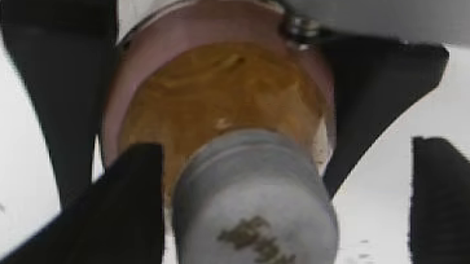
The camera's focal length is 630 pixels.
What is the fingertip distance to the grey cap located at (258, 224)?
0.016 m
